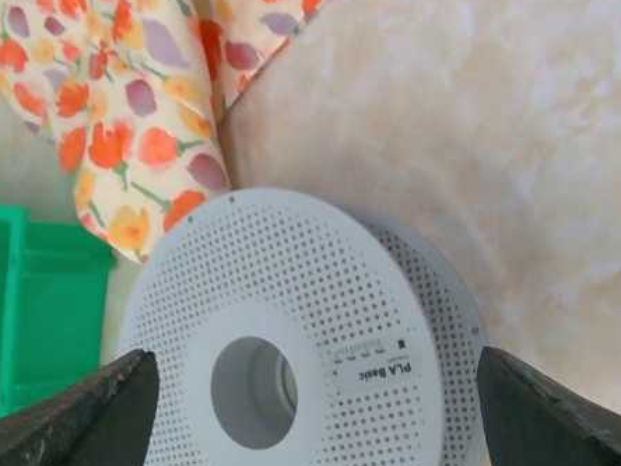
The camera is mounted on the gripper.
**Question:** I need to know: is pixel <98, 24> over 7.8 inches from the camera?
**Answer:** yes

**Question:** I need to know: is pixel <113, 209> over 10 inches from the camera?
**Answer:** yes

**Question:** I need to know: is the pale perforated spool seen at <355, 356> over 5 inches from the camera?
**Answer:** yes

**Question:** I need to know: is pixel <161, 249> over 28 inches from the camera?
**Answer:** no

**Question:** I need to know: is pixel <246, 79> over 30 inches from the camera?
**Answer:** no

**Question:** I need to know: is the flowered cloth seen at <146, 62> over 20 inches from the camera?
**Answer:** no

